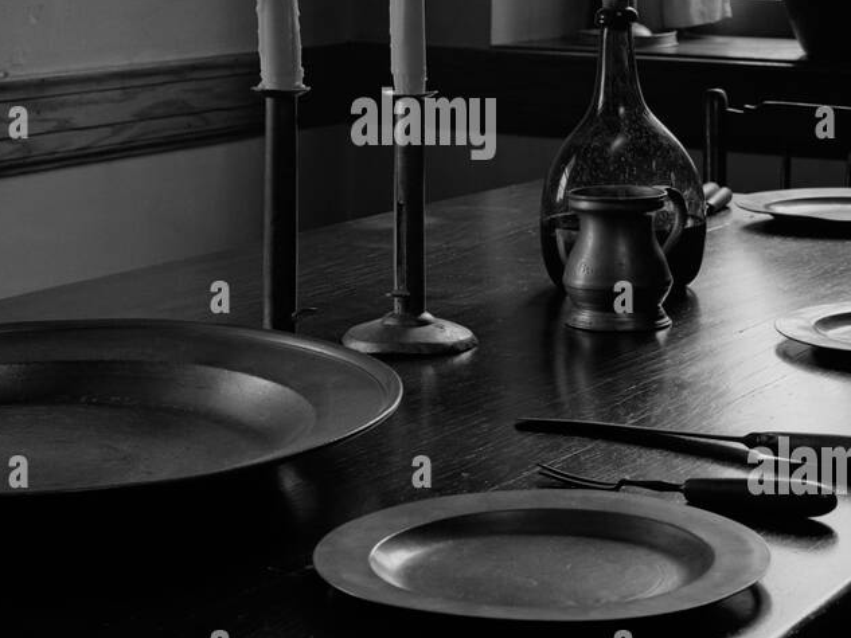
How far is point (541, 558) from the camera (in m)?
1.035
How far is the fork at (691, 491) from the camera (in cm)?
112.4
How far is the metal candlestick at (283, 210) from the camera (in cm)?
152.0
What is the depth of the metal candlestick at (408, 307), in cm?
160.7
